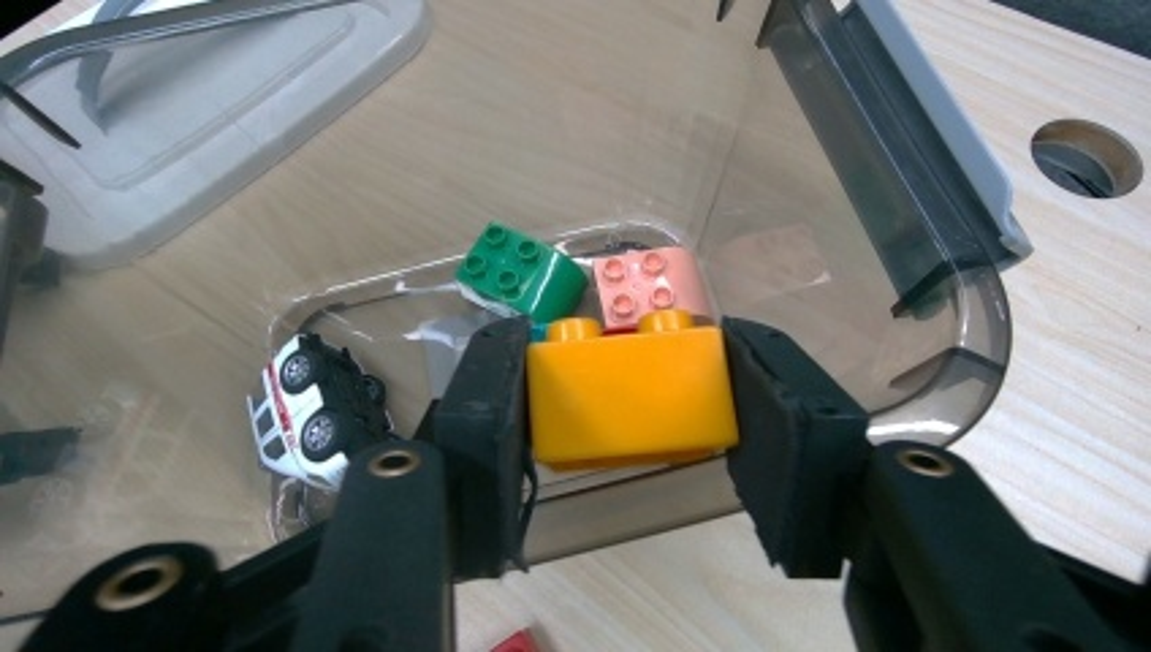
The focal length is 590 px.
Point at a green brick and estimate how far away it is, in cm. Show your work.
Location: (511, 273)
Opposite edges: (469, 250), (578, 300)
Apparent size = sqrt((578 - 469)^2 + (300 - 250)^2) = 120 px
Real size: about 5.1 cm
Distance from the camera = focal length * real size / apparent size = 590 * 5.1 / 120 = 25.1 cm
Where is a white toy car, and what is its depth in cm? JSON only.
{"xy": [310, 408], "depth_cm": 20.2}
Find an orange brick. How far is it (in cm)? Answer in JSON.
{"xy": [625, 395], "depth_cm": 9.3}
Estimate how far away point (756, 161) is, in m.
0.199
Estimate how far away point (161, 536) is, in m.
0.232
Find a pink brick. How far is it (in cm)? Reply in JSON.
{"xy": [644, 289], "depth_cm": 23.8}
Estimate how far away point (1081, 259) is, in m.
0.266
